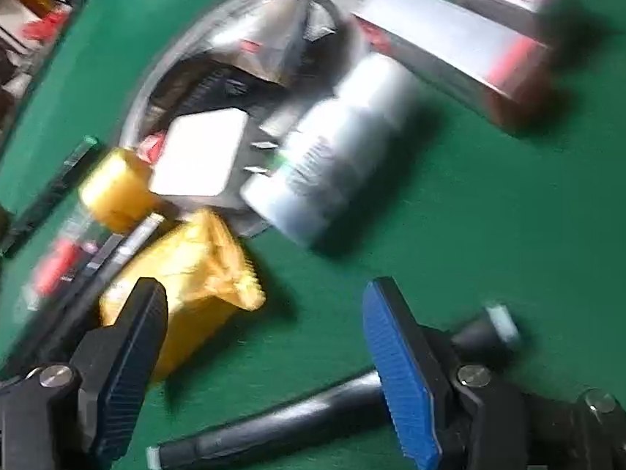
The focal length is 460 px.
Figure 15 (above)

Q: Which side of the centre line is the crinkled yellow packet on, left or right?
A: left
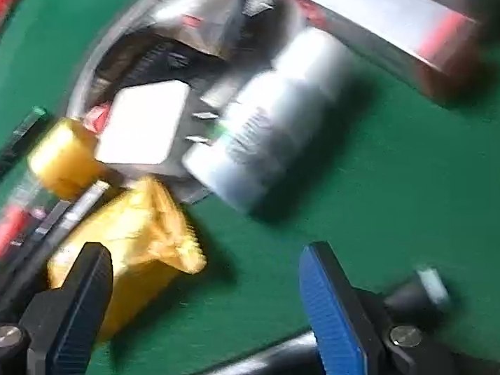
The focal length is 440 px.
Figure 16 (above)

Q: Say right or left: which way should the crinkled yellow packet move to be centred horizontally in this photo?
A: right
